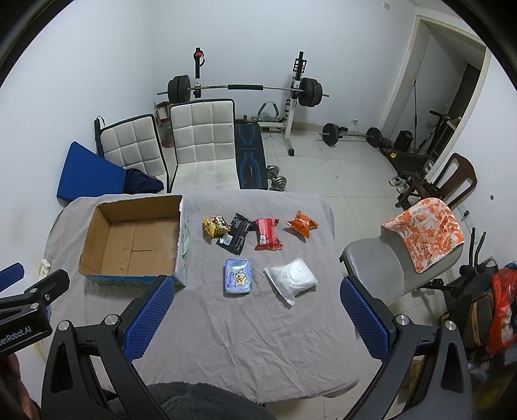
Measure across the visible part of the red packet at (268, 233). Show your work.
Actual size ≈ 10.4 cm
Opposite edges: (268, 218), (268, 250)
Size in the image = 250 - 218 = 32 px
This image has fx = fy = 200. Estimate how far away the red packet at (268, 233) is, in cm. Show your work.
Distance from the camera = focal length × actual size / size in the image = 200 × 10.4 / 32 = 65.0 cm
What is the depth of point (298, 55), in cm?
157.9
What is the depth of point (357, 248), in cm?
98.3
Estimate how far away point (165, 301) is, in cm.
10.5
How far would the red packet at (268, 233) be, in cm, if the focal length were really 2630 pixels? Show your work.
Distance from the camera = focal length × actual size / size in the image = 2630 × 10.4 / 32 = 854.8 cm
